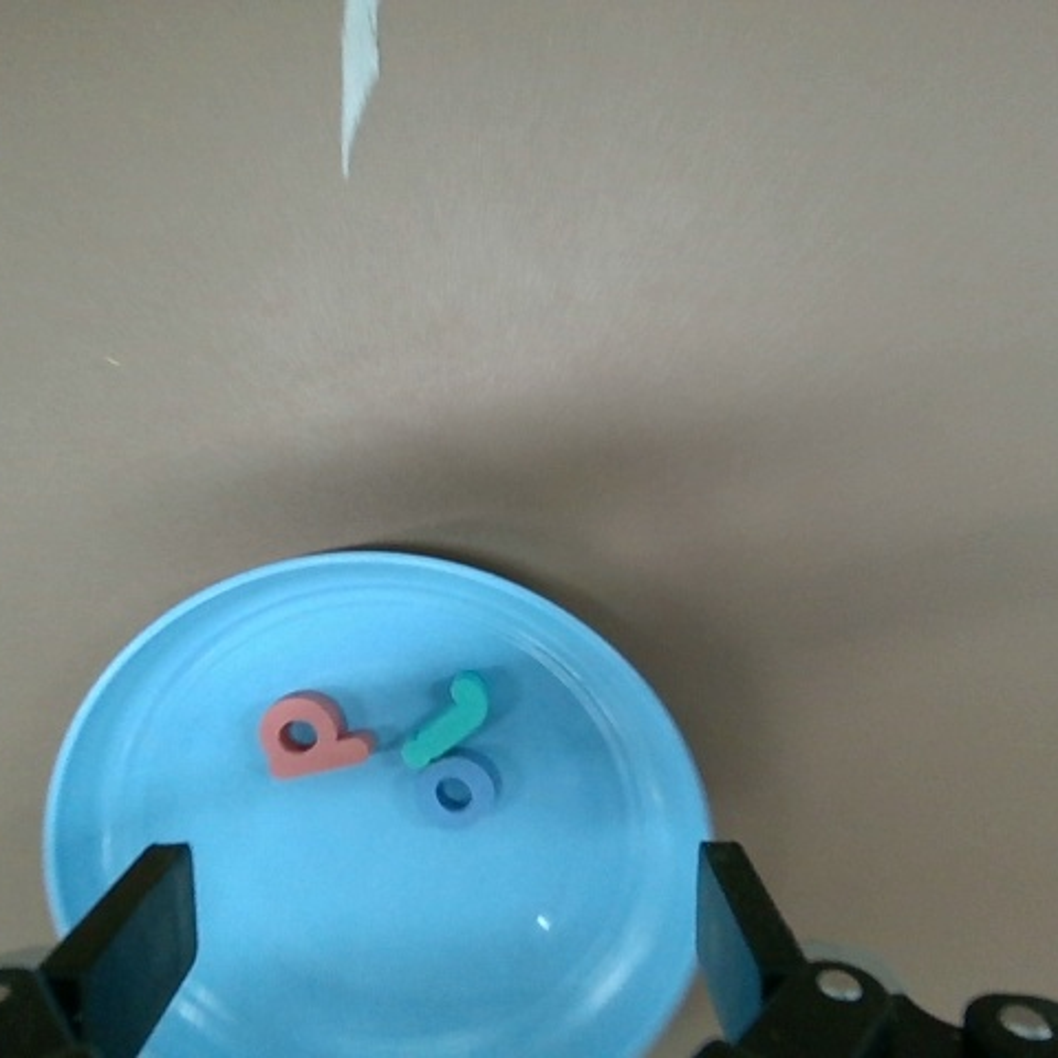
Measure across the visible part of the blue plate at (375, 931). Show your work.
Real size ≈ 18.9 cm
Opposite edges: (49, 804), (704, 804)
Size in the image = 704 - 49 = 655 px
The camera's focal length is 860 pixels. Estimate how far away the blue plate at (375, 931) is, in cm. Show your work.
Depth = focal length * real size / size in the image = 860 * 18.9 / 655 = 24.8 cm
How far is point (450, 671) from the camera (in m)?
0.254
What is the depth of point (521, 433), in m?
0.248
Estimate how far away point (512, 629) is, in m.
0.245
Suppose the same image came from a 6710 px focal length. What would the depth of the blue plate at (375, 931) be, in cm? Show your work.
Depth = focal length * real size / size in the image = 6710 * 18.9 / 655 = 193.6 cm
